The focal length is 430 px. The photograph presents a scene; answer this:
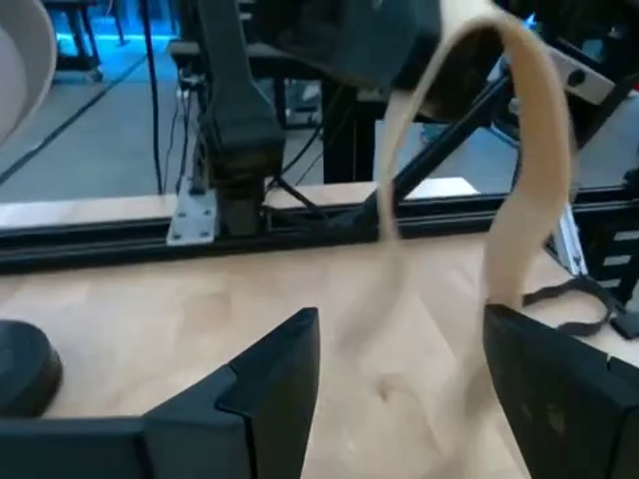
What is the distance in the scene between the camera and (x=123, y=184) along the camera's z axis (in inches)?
105.40

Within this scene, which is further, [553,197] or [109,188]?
[109,188]

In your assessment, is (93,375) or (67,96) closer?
(93,375)

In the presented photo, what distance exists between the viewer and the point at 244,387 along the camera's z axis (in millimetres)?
66

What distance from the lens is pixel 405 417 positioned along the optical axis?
12.28 inches

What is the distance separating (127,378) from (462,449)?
0.261 meters

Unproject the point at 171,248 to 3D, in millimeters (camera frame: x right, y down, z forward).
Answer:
(-162, 10, 491)

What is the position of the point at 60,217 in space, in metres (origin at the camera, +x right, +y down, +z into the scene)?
(-0.328, -0.028, 0.579)

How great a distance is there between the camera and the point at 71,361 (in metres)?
0.371

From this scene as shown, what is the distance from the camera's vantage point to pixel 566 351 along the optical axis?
0.072m

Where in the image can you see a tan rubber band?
(514, 200)

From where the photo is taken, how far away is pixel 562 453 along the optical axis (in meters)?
0.069

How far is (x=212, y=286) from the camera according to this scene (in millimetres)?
455

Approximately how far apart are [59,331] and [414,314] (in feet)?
1.058

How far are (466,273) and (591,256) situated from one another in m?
0.258

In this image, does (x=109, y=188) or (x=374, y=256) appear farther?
(x=109, y=188)

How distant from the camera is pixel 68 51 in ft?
14.551

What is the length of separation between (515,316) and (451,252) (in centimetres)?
42.5
